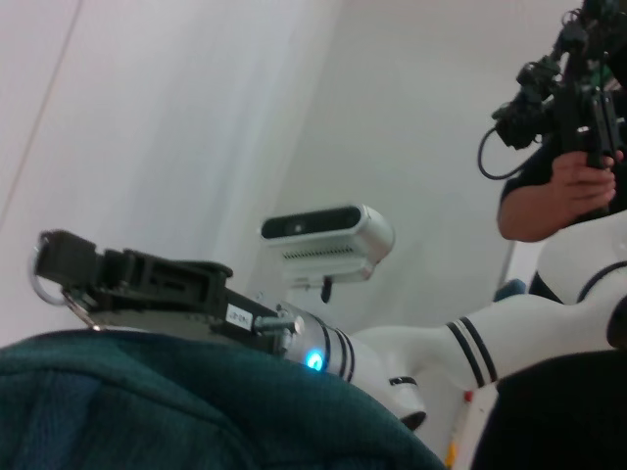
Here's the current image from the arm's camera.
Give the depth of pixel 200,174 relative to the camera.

996 millimetres.

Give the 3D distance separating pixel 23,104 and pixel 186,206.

435 millimetres.

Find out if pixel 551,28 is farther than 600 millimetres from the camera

Yes.

